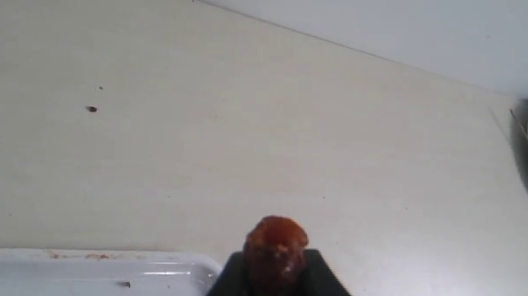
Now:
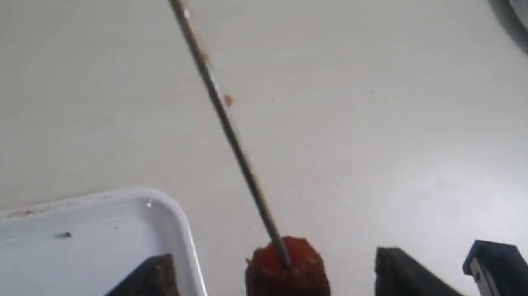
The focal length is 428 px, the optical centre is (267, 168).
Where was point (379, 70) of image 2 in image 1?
[415, 190]
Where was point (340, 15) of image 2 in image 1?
[393, 132]
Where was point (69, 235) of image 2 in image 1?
[128, 285]
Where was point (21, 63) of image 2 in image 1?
[128, 113]
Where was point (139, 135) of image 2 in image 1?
[208, 202]
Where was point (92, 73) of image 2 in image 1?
[184, 136]
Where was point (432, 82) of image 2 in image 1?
[455, 211]
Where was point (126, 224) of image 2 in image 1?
[178, 285]
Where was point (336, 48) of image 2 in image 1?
[384, 160]
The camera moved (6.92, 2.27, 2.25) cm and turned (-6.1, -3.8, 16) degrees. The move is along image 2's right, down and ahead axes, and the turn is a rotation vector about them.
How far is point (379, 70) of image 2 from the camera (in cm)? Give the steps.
Match in image 1: (415, 190)
Lens distortion: small
With the camera's turn undone = (415, 190) rotated by (6.1, 3.8, -16) degrees = (442, 98)
Shift in x = 442 - 379 = 63 px
Pixels from centre = 442 - 267 = 175 px
Depth = (focal length * move right - pixels from centre * move ahead) / shift = (428 * 6.92 - 175 * 2.25) / 63 = (2961.76 - 393.75) / 63 = 2568.01 / 63 = 40.8 cm
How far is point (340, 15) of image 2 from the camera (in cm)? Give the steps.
Match in image 1: (393, 132)
Lens distortion: small
With the camera's turn undone = (393, 132) rotated by (6.1, 3.8, -16) degrees = (405, 46)
Shift in x = 405 - 340 = 65 px
Pixels from centre = 405 - 267 = 138 px
Depth = (focal length * move right - pixels from centre * move ahead) / shift = (428 * 6.92 - 138 * 2.25) / 65 = (2961.76 - 310.5) / 65 = 2651.26 / 65 = 40.8 cm
